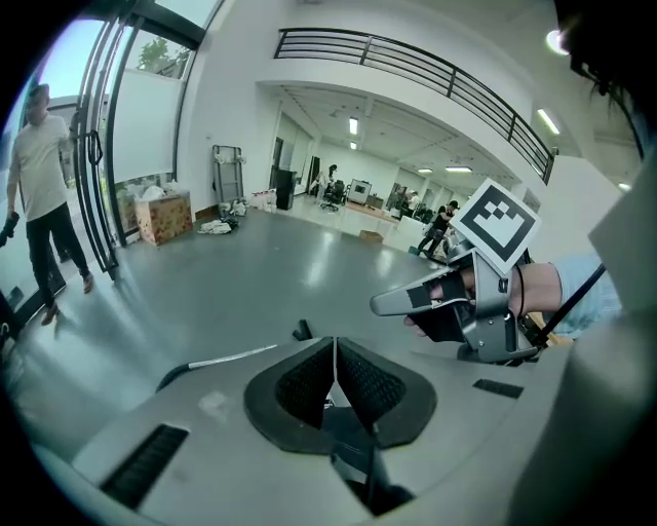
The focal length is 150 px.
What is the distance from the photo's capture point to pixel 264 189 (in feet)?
11.38

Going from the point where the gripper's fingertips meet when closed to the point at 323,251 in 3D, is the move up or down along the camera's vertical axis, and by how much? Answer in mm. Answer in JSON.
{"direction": "up", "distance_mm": 196}

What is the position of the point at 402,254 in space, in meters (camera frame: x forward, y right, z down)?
(2.713, 1.250, -0.144)

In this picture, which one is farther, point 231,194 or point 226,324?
point 231,194

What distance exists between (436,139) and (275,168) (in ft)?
14.59

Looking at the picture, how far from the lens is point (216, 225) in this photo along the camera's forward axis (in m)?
1.68

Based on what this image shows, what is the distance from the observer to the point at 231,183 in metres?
2.17

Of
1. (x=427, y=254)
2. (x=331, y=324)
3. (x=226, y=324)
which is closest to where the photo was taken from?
(x=226, y=324)

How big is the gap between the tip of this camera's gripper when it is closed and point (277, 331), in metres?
0.96

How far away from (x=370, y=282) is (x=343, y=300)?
482mm

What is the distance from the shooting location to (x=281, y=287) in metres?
1.26

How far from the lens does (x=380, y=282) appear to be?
5.640ft

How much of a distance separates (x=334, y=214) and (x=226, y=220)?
12.059 feet

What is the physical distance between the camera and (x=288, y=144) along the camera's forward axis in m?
4.23

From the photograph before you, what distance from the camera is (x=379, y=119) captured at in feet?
9.47

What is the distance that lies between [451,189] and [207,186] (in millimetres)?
9121

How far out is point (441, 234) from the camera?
272.5 centimetres

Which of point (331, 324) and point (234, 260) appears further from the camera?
point (234, 260)

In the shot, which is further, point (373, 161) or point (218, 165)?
point (373, 161)

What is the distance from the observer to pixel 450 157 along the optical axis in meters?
3.32

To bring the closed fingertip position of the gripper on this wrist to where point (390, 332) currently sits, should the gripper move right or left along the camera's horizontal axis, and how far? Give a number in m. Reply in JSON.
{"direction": "right", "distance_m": 0.431}

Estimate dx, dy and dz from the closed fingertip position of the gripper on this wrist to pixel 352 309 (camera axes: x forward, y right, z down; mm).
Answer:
(1140, 142, 340)

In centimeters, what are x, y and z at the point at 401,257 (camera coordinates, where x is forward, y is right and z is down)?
(255.8, 115.9, -8.2)

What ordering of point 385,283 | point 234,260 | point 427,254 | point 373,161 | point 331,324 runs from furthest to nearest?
1. point 373,161
2. point 427,254
3. point 385,283
4. point 234,260
5. point 331,324

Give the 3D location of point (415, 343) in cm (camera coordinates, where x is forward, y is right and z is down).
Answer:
(106.6, 63.5, 64.2)

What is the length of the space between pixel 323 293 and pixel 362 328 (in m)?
0.44

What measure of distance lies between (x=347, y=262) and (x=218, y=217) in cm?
211.9
